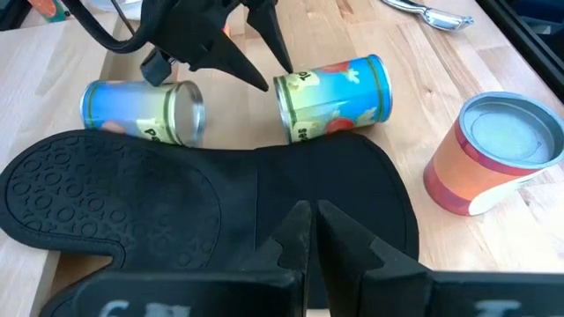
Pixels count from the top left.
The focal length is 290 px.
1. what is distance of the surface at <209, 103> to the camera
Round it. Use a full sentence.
From the lens, the surface at <209, 103> is about 14 in away.
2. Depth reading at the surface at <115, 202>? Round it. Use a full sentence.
The distance between the lens and the surface at <115, 202> is 10 in.
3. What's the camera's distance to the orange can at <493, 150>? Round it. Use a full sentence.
The orange can at <493, 150> lies at roughly 8 in from the camera.
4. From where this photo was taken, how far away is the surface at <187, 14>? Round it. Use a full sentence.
Relative to the camera, the surface at <187, 14> sits at a depth of 8 in.
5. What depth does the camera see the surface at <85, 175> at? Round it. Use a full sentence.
In camera coordinates, the surface at <85, 175> has a depth of 10 in.
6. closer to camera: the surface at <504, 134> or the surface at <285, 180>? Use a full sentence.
Looking at the surface at <504, 134> and the surface at <285, 180>, the camera sits closer to the surface at <504, 134>.
